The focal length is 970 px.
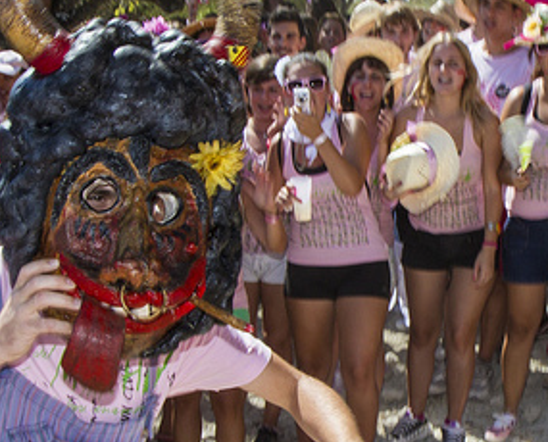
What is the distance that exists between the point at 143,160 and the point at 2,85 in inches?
167

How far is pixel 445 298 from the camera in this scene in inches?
197

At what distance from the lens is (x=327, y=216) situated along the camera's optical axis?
15.0 feet

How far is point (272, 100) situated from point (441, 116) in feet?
2.81

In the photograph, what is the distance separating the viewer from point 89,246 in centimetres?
201

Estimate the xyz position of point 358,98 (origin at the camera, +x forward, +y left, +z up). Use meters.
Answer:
(5.12, -0.45, 0.64)

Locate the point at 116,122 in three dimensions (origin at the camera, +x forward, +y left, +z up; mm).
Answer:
(2048, 317, 202)

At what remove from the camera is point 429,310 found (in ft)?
16.0

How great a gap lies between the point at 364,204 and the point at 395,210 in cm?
55

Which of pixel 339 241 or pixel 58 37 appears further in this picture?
pixel 339 241

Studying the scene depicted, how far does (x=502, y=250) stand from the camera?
15.8ft

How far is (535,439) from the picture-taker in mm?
4908

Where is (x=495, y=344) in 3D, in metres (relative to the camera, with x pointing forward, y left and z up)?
(5.59, -1.30, -0.73)

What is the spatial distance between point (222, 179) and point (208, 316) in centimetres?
31

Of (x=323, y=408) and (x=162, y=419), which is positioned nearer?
(x=323, y=408)

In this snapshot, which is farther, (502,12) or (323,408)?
(502,12)

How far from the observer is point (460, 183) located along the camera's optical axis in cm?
473

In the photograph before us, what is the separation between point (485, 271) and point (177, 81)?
9.54 ft

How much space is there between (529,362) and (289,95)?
78.5 inches

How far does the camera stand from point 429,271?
481cm

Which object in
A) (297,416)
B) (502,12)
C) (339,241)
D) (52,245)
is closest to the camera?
(52,245)

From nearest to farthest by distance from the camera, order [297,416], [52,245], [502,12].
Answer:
[52,245]
[297,416]
[502,12]

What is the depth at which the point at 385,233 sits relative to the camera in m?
4.93
